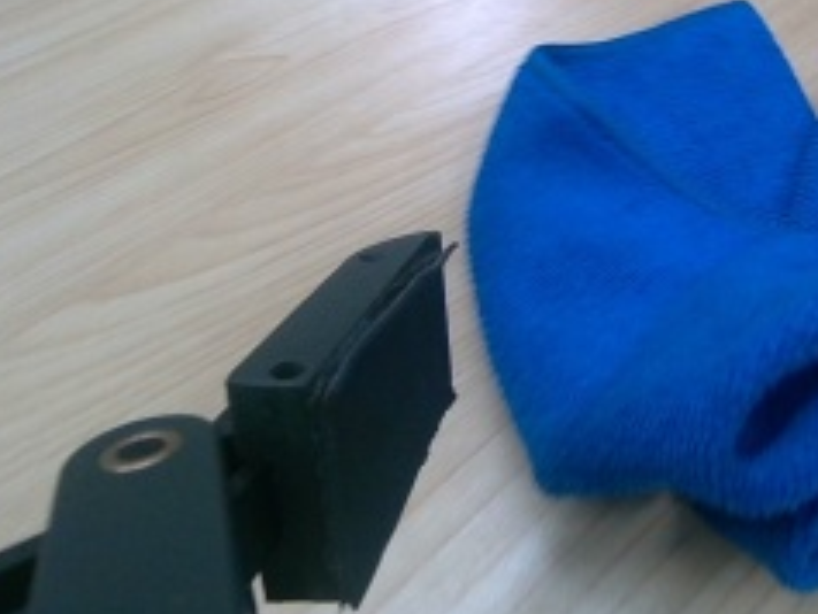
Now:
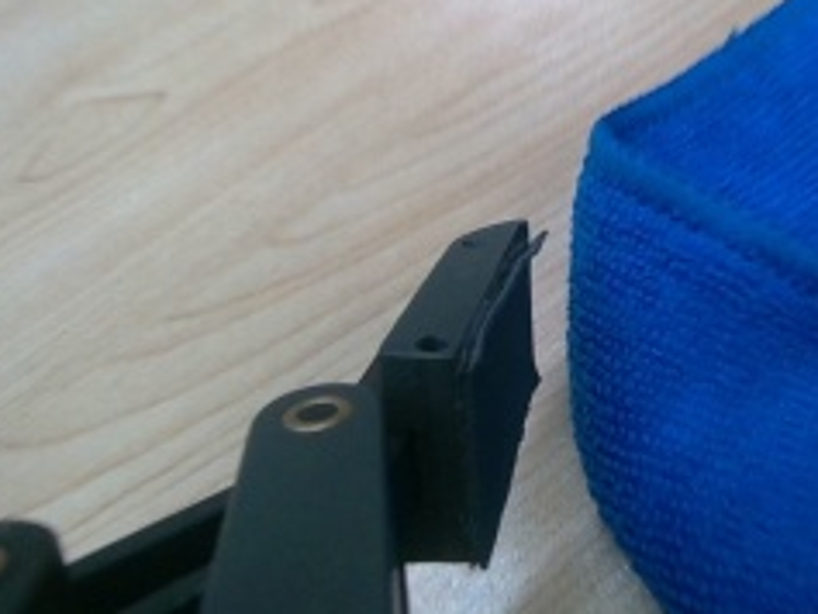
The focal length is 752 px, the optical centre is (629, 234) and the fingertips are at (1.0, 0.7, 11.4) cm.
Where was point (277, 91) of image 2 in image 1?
[359, 59]
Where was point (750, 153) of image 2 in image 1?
[638, 89]
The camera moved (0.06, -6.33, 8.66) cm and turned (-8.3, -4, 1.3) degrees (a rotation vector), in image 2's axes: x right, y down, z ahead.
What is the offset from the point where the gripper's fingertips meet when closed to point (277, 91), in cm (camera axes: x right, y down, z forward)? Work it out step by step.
In image 1: (359, 59)
Lens distortion: small
Corrected for the turn = (359, 59) rotated by (8.3, 4, -1.3) degrees = (401, -49)
Disparity in y = -49 − 91 = -140 px
Pixels from centre = -49 − 234 = -283 px
Depth = (focal length × move down − pixels from centre × move ahead) / disparity = (752 × (-6.33) − (-283) × 8.66) / (-140) = (-4760.16 − (-2450.78)) / (-140) = -2309.38 / (-140) = 16.5 cm
Right of the camera = (x − centre x) × depth / focal length = (277 − 629) × 16.5 / 752 = -7.7 cm
Down from the camera = (y − centre y) × depth / focal length = (91 − 234) × 16.5 / 752 = -3.1 cm
Offset = (right, down, depth) − fingertips = (-7.7, -3.1, 16.5) − (1.0, 0.7, 11.4) = (-8.7, -3.8, 5.1) cm
If I closed now, would that point be between the fingertips? no
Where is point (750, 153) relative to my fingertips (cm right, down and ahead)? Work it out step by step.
In image 1: (638, 89)
Lens distortion: small
Corrected for the turn = (638, 89) rotated by (8.3, 4, -1.3) degrees = (687, -30)
Disparity in y = -30 − 153 = -183 px
Pixels from centre = -30 − 234 = -264 px
Depth = (focal length × move down − pixels from centre × move ahead) / disparity = (752 × (-6.33) − (-264) × 8.66) / (-183) = (-4760.16 − (-2286.24)) / (-183) = -2473.92 / (-183) = 13.5 cm
Right of the camera = (x − centre x) × depth / focal length = (750 − 629) × 13.5 / 752 = 2.2 cm
Down from the camera = (y − centre y) × depth / focal length = (153 − 234) × 13.5 / 752 = -1.5 cm
Offset = (right, down, depth) − fingertips = (2.2, -1.5, 13.5) − (1.0, 0.7, 11.4) = (1.2, -2.2, 2.1) cm
If I closed now, would that point be between the fingertips? no
